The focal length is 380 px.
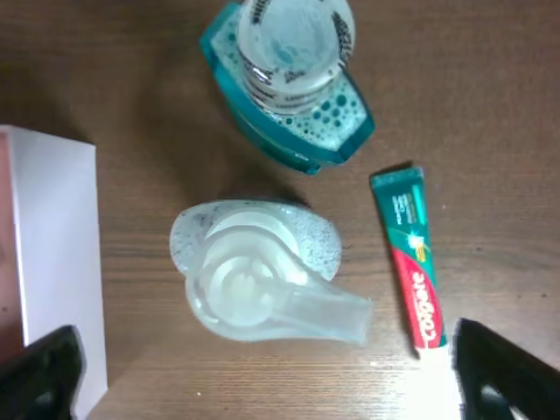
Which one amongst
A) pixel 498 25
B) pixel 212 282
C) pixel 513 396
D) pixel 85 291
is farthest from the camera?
pixel 498 25

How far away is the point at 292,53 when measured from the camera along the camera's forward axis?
0.322ft

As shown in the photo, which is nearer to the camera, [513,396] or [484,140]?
[513,396]

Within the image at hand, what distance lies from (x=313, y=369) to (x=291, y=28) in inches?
9.90

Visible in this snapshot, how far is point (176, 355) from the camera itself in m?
0.282

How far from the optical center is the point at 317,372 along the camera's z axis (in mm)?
286

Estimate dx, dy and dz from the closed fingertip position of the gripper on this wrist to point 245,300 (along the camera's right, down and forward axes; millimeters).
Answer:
(-3, -8, 16)

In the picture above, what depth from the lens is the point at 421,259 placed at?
262 mm

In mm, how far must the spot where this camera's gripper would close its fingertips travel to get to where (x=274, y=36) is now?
80

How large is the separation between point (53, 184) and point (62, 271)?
5.3 centimetres

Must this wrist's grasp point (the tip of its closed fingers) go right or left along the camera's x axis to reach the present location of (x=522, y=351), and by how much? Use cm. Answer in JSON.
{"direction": "right", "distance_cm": 5.6}

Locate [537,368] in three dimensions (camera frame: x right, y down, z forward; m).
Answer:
(0.048, 0.029, 0.074)

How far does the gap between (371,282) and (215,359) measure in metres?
0.130

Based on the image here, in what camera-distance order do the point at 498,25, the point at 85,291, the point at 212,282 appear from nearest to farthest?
the point at 212,282 < the point at 85,291 < the point at 498,25

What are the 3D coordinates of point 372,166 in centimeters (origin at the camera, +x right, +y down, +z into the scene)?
(6.6, -3.1, 27.5)

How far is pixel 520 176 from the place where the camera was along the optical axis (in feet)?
0.913

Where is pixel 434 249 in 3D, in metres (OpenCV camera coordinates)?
(0.111, 0.028, 0.281)

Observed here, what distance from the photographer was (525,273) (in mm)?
284

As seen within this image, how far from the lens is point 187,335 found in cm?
28.1

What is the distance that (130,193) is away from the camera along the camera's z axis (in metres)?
0.273

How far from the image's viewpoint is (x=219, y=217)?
159 mm

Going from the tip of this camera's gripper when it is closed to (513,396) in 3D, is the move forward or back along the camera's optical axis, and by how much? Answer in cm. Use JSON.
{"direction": "back", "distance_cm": 1.8}

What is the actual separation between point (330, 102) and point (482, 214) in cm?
19.5

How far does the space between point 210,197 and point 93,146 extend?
0.093m

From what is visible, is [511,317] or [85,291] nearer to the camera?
[85,291]

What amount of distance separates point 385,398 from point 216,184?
203 mm
